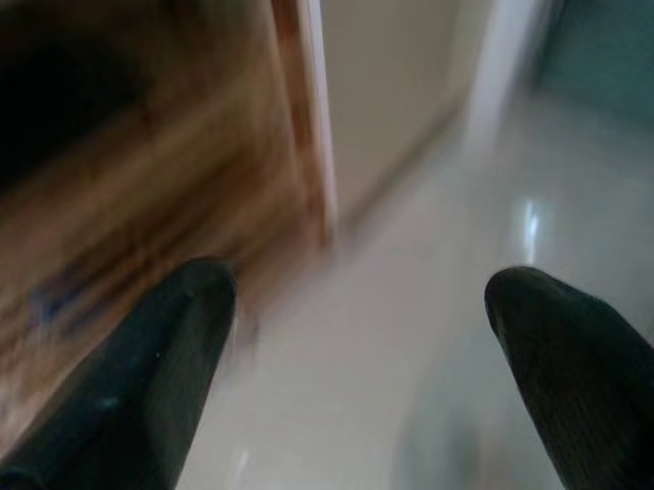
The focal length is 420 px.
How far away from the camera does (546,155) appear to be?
0.865 metres

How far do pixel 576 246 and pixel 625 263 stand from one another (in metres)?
0.095

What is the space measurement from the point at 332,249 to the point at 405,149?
285 millimetres

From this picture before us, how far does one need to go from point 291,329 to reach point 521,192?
1.755 ft

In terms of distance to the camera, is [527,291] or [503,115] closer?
[527,291]

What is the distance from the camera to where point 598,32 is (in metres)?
0.932

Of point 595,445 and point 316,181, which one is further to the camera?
point 316,181

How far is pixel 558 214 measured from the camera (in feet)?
2.703

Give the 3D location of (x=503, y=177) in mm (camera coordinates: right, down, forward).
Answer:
(355, -138, 854)

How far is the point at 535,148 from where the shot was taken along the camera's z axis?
876 millimetres

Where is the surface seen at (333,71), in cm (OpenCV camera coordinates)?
(0.4, -25.1, 60.4)

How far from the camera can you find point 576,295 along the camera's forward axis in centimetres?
7.7

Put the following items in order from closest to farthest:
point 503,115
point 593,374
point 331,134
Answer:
point 593,374 → point 331,134 → point 503,115

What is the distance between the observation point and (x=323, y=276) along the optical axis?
0.827 meters

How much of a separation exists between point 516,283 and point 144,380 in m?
0.073

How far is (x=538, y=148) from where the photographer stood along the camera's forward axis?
876 mm

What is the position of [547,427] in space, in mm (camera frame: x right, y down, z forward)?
(41, 35, 79)

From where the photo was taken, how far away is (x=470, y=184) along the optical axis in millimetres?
858

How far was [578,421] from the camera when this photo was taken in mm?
69

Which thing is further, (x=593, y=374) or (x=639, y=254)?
(x=639, y=254)

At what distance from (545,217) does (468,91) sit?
1.199ft

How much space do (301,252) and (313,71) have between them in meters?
0.397

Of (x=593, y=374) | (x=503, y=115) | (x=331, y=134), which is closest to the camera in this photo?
(x=593, y=374)
